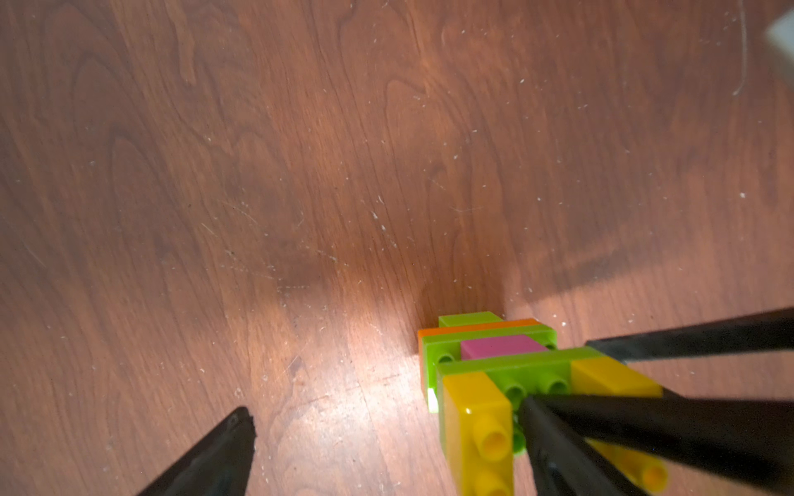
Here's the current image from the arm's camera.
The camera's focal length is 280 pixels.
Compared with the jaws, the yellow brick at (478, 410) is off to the right.
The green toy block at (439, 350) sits 1.5 in from the gripper's fingertips.
